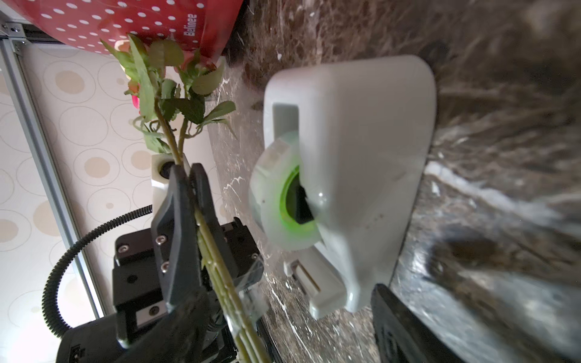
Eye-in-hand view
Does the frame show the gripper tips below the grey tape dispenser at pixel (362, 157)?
Yes.

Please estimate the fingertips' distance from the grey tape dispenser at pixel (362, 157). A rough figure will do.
0.07 m.

